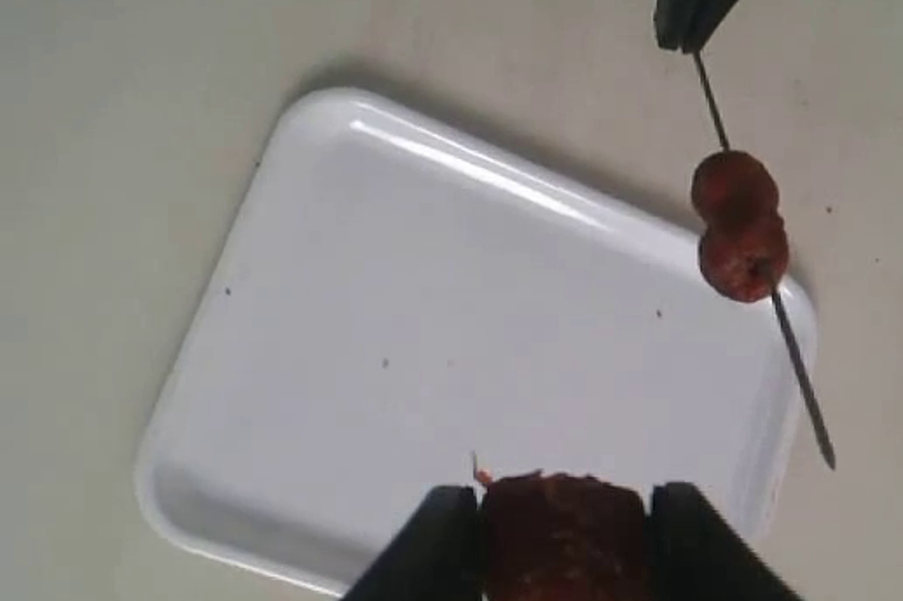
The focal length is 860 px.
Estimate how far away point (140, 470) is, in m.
0.332
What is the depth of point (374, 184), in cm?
37.2
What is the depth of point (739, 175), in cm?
25.1
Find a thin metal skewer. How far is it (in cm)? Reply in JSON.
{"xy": [701, 67], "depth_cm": 41.7}
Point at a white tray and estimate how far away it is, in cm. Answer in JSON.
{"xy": [425, 299], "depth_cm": 37.1}
